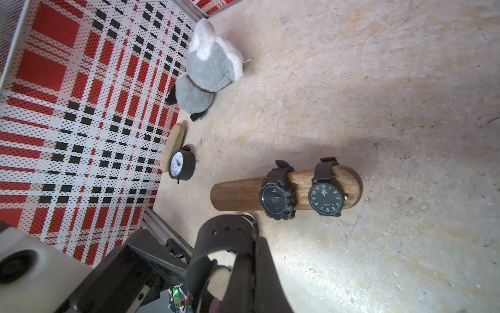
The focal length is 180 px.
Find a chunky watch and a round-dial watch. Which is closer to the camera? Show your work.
Chunky watch: at (276, 194), depth ≈ 23.8 cm
Round-dial watch: at (181, 168), depth ≈ 50.8 cm
Comparison: 23.8 < 50.8
Closer to the camera: chunky watch
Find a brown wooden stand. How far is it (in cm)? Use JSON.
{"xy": [235, 194], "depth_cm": 30.4}
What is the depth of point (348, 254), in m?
0.260
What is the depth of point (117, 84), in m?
0.546
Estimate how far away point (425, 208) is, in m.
0.220
